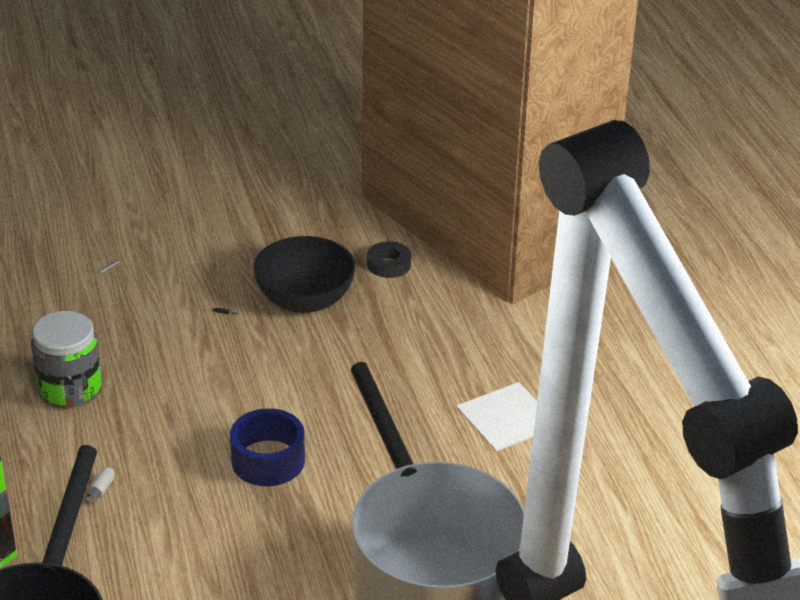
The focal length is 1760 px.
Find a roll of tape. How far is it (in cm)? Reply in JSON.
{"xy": [389, 266], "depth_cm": 254.3}
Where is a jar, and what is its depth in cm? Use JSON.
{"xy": [66, 359], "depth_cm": 226.2}
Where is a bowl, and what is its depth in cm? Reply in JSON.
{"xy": [304, 273], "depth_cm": 254.2}
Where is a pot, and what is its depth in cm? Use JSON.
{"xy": [429, 523], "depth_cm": 213.6}
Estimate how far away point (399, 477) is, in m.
2.077
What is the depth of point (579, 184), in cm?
152.5
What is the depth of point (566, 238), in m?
1.591
